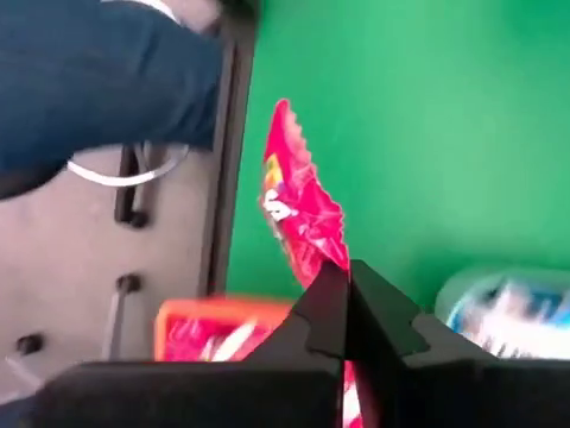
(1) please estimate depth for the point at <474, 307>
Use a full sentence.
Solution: The distance between the lens and the point at <474, 307> is 0.225 m.
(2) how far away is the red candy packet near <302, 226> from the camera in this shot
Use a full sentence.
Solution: From where the picture was taken, the red candy packet near <302, 226> is about 0.106 m away.
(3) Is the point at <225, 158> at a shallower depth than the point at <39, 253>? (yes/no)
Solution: Yes.
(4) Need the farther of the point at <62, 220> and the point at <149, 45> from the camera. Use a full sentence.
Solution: Of the pair the point at <62, 220> and the point at <149, 45>, the one farther out is the point at <62, 220>.
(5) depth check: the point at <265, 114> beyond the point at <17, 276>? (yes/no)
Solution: No.
